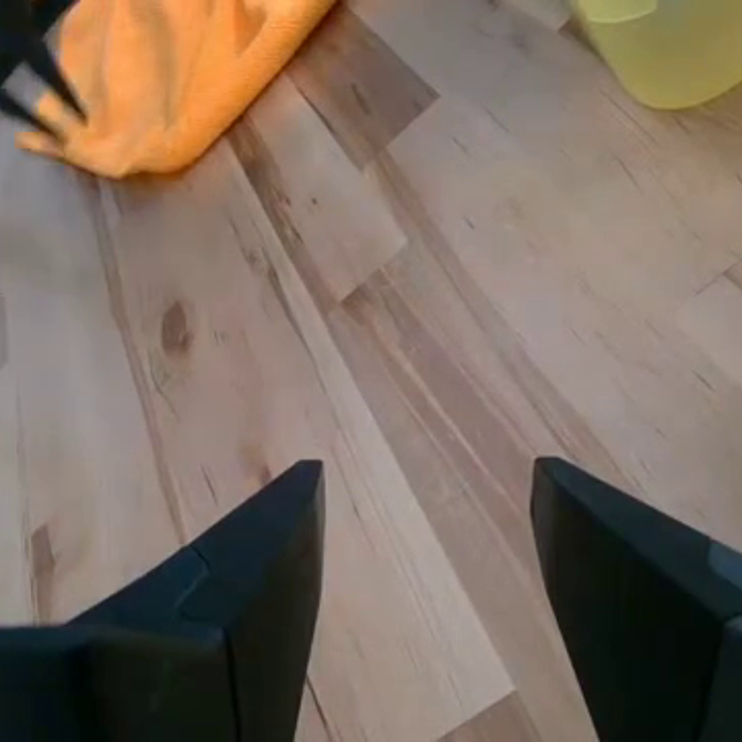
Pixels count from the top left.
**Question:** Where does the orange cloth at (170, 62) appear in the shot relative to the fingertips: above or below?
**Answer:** Above

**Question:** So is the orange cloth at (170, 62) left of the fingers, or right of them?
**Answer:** Left

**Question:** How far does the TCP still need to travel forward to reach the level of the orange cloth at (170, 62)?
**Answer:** 296 mm

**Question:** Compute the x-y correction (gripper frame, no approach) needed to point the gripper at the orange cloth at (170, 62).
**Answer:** 119 mm to the left / 87 mm up

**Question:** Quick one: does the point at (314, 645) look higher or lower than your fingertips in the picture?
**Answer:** Lower

